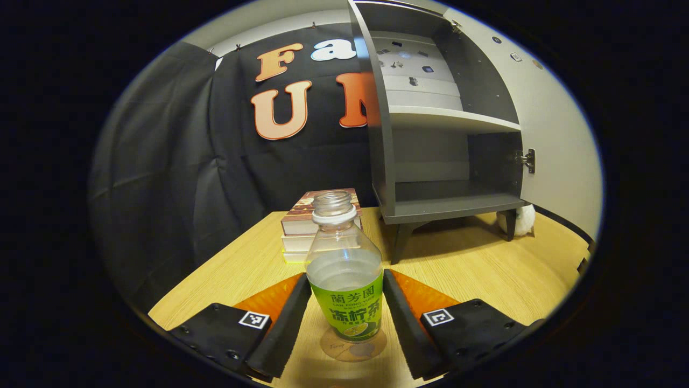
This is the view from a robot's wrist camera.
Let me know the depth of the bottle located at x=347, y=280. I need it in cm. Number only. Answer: 10.6
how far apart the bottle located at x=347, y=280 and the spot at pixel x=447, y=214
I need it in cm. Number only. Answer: 24.3
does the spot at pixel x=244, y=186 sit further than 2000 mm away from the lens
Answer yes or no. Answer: No
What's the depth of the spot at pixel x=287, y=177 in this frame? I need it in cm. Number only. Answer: 78.0
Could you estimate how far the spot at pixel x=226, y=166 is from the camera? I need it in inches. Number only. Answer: 29.2
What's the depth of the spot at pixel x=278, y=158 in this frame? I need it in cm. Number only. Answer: 75.5
